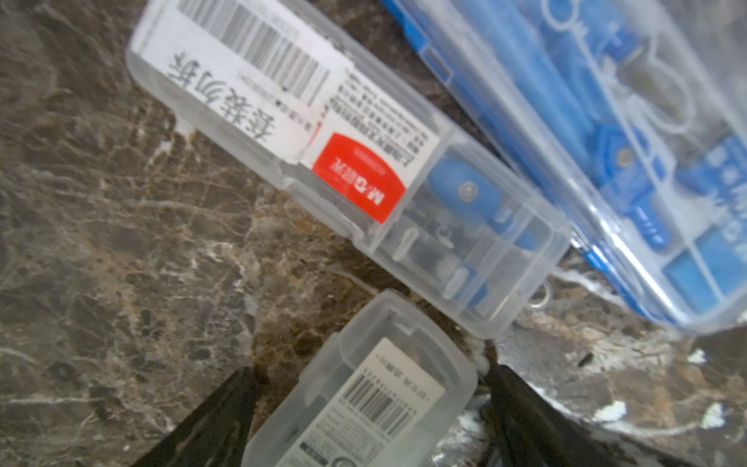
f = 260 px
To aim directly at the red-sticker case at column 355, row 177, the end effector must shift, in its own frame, up.
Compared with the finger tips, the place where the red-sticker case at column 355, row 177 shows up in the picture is higher.
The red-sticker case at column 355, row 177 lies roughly 6.9 cm from the fingertips.
